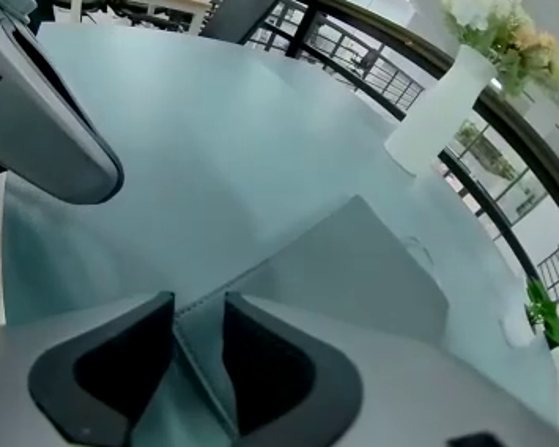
Input: Which lies at the greater depth: the point at (194, 386) or the point at (366, 93)?
Output: The point at (366, 93).
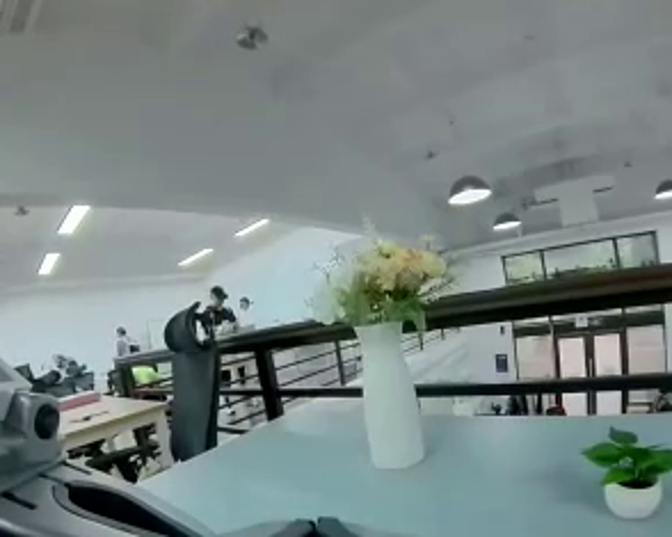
Input: Which lies at the greater depth: the point at (293, 188) or the point at (403, 485)?
Output: The point at (293, 188).
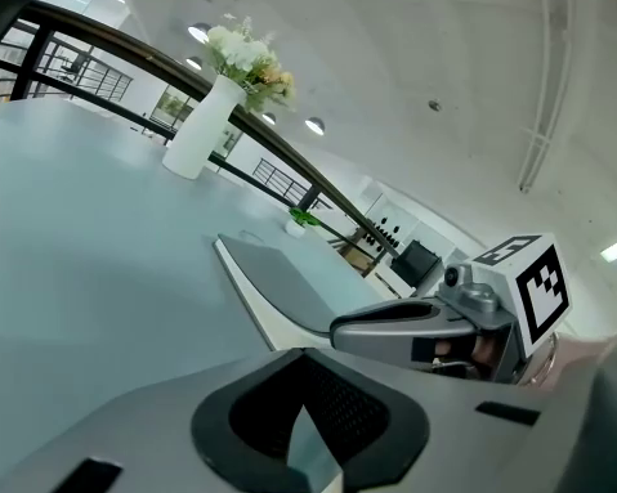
Input: Which lies at the greater depth: the point at (456, 243) or the point at (393, 234)?
Output: The point at (393, 234).
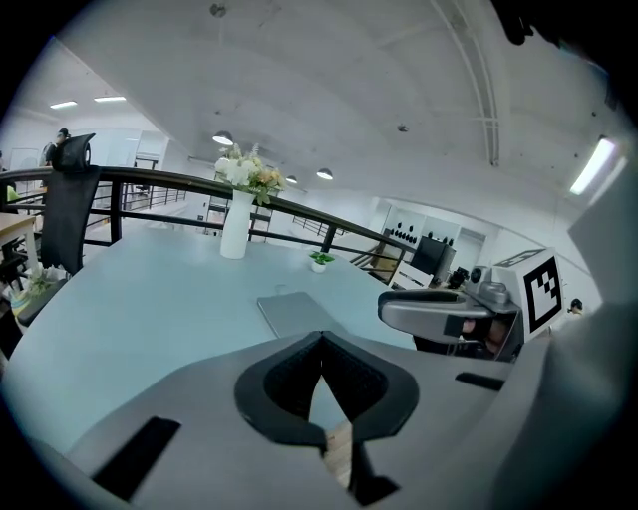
Input: Which lies at the greater depth: the point at (204, 264) or the point at (394, 127)?
Output: The point at (394, 127).
